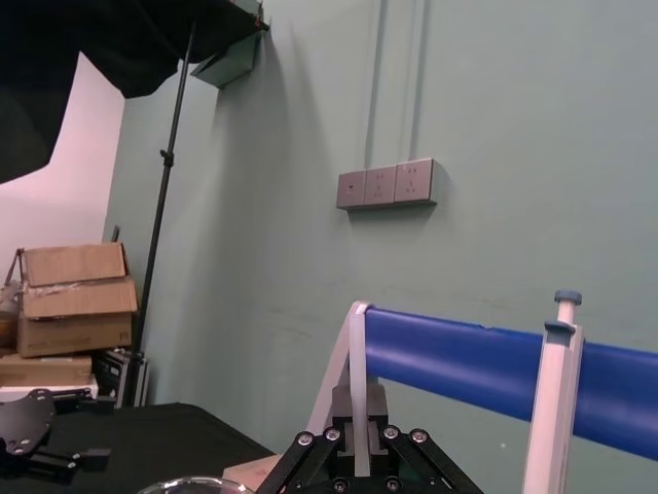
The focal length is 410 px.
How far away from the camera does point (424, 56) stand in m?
0.936

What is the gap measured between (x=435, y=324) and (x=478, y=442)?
45.3cm

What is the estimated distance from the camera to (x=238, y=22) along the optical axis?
4.232ft

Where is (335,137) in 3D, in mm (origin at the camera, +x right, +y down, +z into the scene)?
(7, -319, 1113)

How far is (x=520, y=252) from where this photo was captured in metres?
0.720

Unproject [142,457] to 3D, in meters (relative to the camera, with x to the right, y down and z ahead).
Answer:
(-0.282, 0.302, 0.594)

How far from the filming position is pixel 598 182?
2.131ft

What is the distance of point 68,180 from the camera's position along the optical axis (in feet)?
7.884

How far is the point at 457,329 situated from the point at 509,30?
0.708m

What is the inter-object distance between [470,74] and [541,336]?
0.691 metres

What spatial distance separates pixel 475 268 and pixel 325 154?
55.5cm

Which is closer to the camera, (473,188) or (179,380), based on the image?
(473,188)

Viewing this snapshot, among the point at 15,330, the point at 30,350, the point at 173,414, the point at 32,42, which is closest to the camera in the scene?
the point at 173,414

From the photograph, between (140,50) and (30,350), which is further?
(30,350)

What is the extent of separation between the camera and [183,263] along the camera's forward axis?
65.39 inches

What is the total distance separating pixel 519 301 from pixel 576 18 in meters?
0.511

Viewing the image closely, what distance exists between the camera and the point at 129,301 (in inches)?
69.09

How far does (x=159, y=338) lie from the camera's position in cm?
173.0

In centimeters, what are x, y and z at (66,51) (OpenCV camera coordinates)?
(-77.9, -58.9, 117.1)

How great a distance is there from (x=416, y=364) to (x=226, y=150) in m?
1.353

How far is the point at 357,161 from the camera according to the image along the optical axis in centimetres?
104.2

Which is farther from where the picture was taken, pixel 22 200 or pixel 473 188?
pixel 22 200

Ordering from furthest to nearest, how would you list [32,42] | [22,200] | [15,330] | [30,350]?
1. [22,200]
2. [15,330]
3. [30,350]
4. [32,42]
